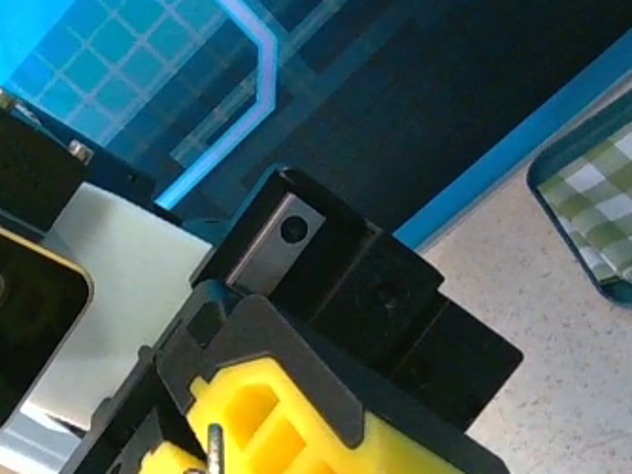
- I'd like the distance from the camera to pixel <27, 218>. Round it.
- 0.14 meters
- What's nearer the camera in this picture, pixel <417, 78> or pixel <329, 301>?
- pixel <329, 301>
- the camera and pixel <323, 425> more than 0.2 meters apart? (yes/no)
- no
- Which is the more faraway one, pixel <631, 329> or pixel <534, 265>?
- pixel <534, 265>
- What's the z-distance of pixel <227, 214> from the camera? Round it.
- 0.79 meters
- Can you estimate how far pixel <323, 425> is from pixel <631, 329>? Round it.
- 0.52 meters
